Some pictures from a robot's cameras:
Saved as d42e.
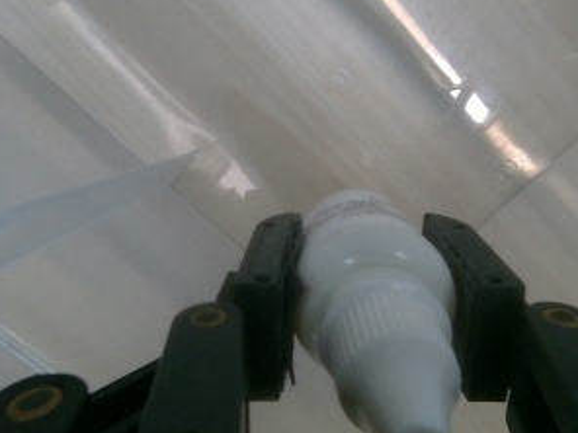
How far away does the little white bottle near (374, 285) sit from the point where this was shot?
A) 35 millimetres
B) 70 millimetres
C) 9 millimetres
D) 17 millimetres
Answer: B
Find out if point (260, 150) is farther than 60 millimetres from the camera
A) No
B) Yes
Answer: B
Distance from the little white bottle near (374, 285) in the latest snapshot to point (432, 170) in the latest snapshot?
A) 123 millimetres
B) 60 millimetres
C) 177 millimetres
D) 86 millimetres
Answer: D
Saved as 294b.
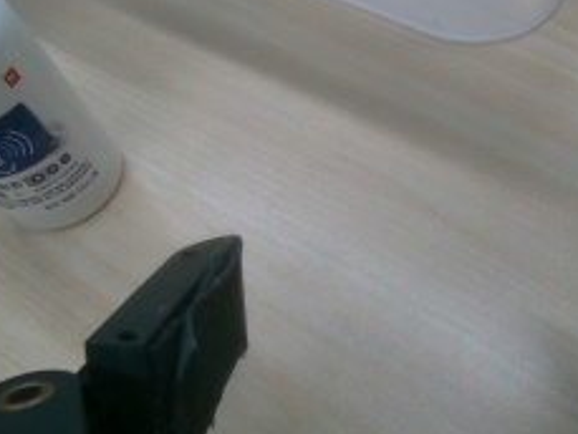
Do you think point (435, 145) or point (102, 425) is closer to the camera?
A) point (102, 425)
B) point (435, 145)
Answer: A
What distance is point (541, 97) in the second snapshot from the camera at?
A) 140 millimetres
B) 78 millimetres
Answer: A
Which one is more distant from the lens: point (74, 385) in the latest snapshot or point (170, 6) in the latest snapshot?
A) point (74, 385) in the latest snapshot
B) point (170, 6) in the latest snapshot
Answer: B
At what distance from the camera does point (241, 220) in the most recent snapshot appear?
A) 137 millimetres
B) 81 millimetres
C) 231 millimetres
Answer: A
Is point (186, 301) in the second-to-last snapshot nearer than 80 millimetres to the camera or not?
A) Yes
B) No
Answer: B
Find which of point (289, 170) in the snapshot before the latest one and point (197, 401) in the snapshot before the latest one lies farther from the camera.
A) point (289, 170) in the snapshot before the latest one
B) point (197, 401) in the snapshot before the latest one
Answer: A
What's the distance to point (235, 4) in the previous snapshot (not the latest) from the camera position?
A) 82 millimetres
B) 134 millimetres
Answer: B
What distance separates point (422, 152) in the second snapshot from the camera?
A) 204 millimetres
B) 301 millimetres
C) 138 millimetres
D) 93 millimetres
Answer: C
